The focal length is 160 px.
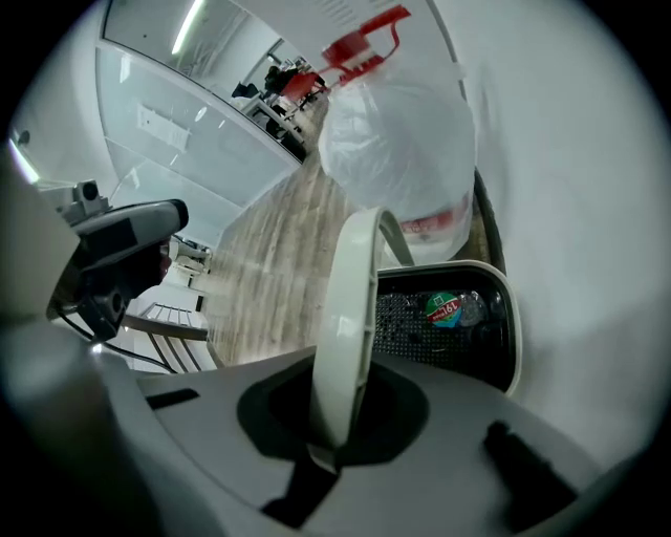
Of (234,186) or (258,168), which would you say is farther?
(234,186)

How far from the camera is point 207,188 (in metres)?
1.63

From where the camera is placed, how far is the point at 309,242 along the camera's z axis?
0.84 metres

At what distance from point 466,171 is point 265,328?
41.27 inches

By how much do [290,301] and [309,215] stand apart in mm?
516

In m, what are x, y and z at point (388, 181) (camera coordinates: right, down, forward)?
(0.071, -0.125, 0.207)

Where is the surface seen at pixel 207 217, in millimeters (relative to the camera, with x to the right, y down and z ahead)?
(-2428, -942, 2356)

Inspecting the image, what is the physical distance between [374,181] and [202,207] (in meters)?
3.07

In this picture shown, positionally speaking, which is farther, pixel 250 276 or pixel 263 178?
pixel 263 178

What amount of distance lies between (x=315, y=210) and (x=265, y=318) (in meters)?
0.71

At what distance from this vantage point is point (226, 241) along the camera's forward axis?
2172 millimetres

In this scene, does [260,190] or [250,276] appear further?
[260,190]

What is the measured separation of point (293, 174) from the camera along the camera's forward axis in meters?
1.35

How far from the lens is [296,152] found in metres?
1.27

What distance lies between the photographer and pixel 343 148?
19.1 cm

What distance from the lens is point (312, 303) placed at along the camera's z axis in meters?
0.70

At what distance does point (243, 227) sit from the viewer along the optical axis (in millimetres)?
1804

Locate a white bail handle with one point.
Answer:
(348,305)
